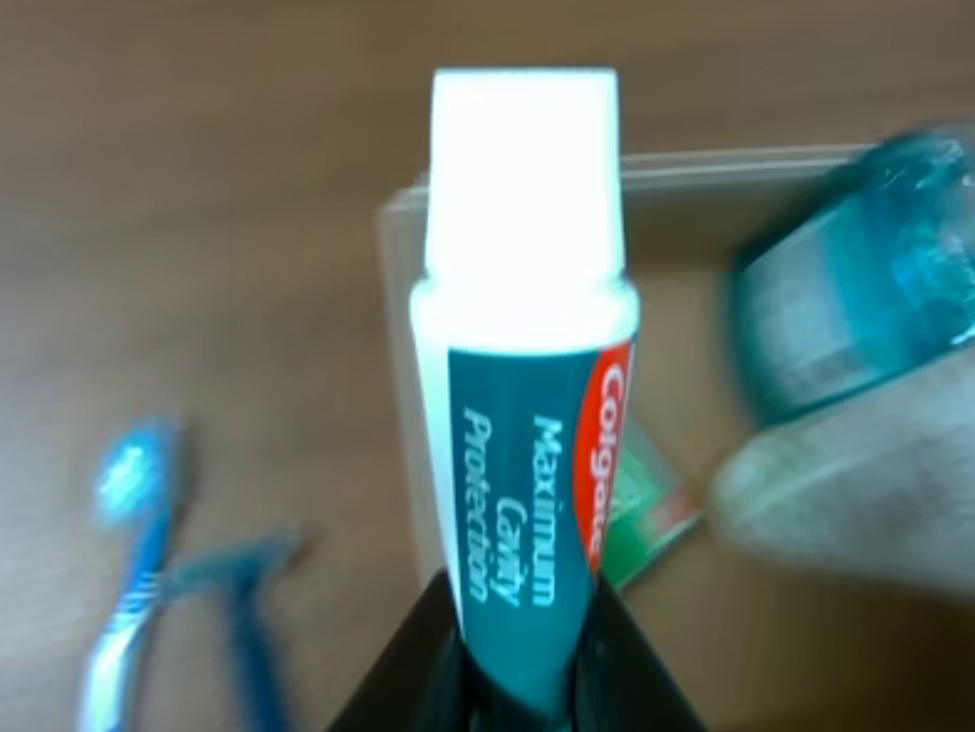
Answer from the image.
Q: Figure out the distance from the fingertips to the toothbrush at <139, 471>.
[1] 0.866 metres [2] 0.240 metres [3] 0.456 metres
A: [2] 0.240 metres
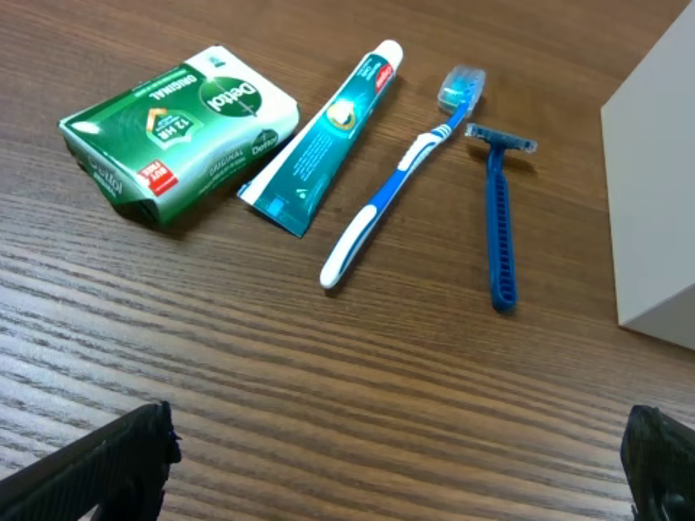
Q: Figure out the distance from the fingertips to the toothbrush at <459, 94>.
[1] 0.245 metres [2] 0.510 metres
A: [1] 0.245 metres
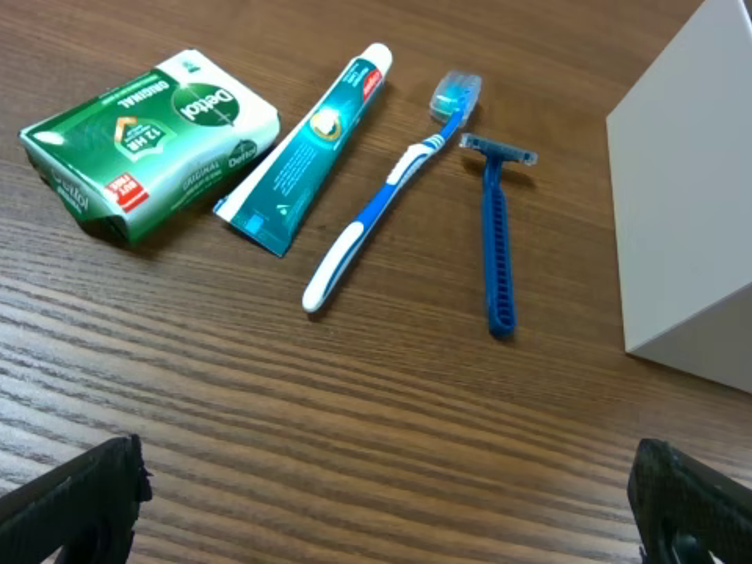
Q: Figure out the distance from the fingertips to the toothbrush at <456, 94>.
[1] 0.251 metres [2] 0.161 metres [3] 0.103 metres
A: [1] 0.251 metres
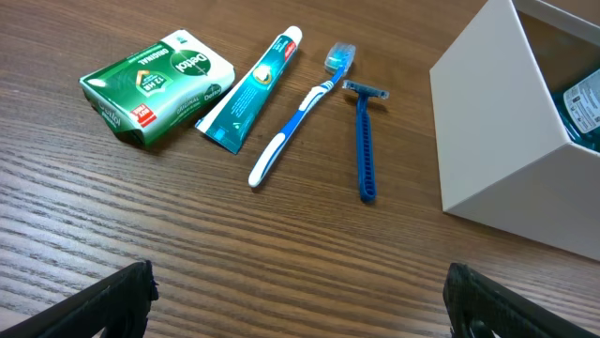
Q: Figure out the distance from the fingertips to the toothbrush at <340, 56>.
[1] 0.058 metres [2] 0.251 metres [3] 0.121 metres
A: [2] 0.251 metres
